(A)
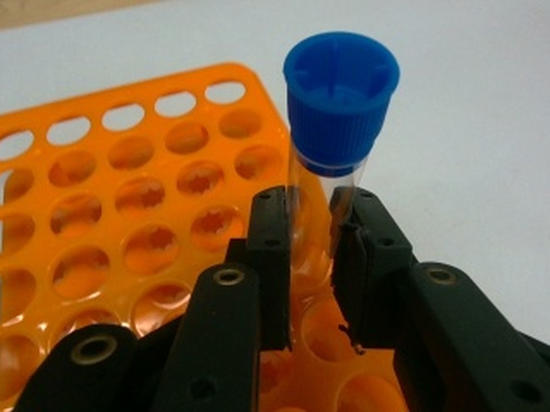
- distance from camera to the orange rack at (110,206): 0.134 m.
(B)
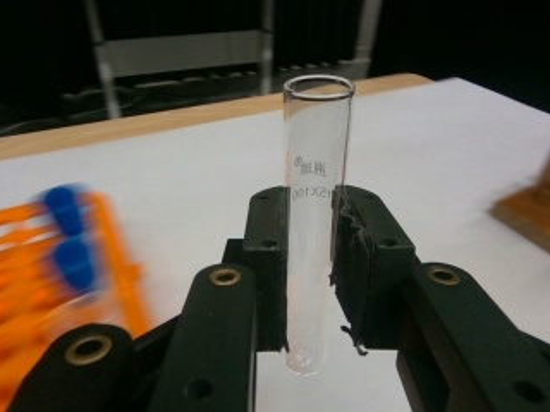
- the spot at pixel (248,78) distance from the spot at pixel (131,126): 2.009 m.
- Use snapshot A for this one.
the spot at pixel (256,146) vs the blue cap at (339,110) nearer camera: The blue cap at (339,110).
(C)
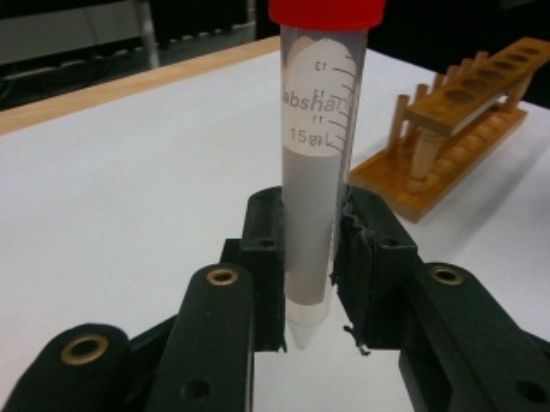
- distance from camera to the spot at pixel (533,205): 0.312 m.
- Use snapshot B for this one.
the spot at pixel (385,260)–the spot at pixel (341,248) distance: 0.019 m.
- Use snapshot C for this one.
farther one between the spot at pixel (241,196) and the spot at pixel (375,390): The spot at pixel (241,196).
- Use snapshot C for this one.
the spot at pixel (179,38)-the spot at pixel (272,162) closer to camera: The spot at pixel (272,162).
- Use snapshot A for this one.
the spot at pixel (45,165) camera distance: 0.145 m.
